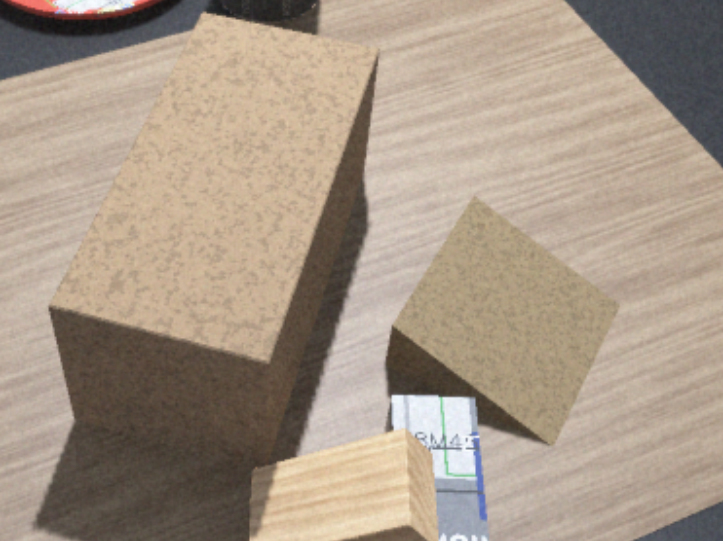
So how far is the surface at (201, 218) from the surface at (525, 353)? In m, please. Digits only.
0.168
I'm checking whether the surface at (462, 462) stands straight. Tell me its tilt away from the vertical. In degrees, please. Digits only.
90
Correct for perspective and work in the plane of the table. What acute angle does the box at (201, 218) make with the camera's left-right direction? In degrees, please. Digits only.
77
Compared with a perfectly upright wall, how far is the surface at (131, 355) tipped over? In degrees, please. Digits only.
0
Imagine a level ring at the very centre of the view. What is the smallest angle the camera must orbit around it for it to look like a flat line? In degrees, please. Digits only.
52
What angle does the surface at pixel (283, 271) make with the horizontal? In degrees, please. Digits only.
0
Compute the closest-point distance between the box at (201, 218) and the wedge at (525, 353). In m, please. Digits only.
0.038
